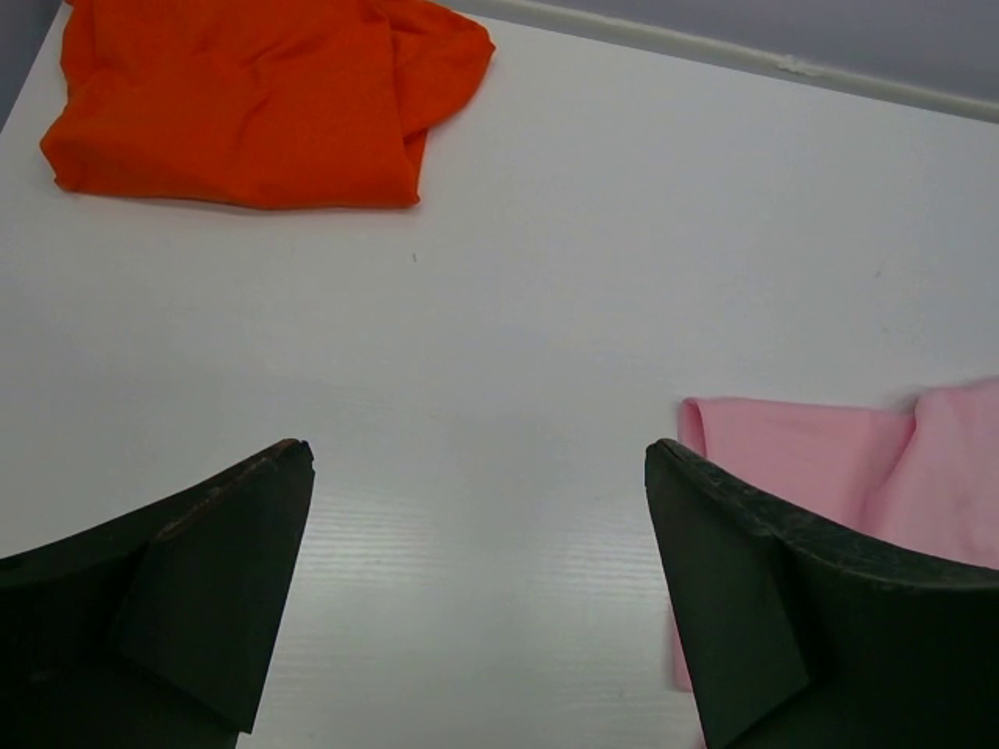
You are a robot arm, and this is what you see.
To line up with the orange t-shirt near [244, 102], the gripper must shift left.
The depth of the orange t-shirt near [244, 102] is 40.1 centimetres.
